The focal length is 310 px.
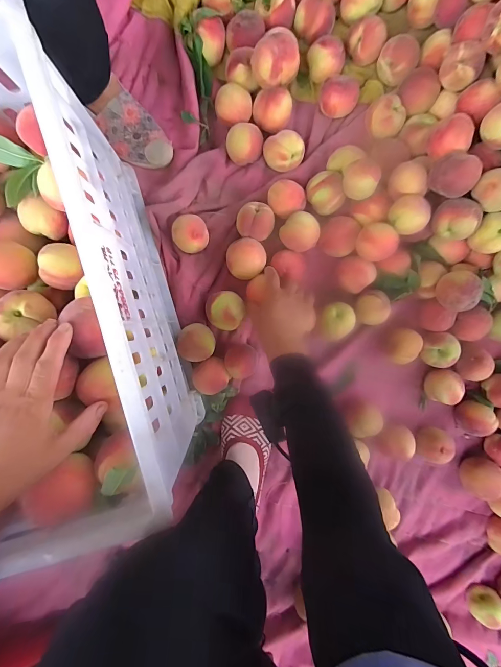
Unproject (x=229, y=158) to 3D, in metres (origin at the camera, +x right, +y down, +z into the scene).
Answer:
(-0.037, -0.316, 0.559)

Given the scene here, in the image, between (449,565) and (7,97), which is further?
(449,565)

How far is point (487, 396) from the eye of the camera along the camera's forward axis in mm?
574

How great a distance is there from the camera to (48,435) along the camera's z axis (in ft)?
0.947

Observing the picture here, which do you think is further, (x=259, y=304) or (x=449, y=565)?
(x=449, y=565)

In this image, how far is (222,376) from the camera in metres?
0.543

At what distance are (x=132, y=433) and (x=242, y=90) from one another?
551 mm

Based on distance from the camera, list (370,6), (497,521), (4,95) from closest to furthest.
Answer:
(4,95)
(370,6)
(497,521)

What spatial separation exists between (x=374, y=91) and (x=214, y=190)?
0.333 m

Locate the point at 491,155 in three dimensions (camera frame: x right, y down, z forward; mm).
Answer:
(367, -274, 479)

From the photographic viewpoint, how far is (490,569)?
0.617 meters

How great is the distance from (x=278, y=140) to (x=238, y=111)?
0.085 m

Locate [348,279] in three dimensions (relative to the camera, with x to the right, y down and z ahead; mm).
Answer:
(175, -97, 559)

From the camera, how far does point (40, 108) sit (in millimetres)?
271

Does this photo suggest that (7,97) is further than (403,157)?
No

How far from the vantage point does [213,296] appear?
0.538m

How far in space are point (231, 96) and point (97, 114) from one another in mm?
228

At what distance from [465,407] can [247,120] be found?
2.130 feet

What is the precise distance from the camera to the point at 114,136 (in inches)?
21.22

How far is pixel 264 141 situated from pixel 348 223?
0.205 meters

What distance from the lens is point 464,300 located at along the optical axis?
0.491m

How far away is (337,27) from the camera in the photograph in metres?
0.560

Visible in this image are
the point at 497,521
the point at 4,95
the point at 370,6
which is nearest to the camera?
the point at 4,95
